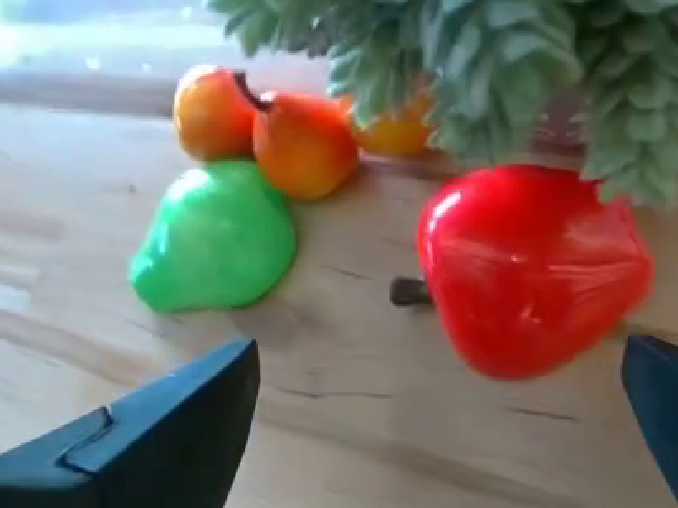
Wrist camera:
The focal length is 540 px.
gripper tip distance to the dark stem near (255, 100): 4 in.
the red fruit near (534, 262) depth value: 5 in.
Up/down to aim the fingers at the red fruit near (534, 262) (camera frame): Up.
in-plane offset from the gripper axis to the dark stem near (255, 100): Left by 2 in, up by 2 in.
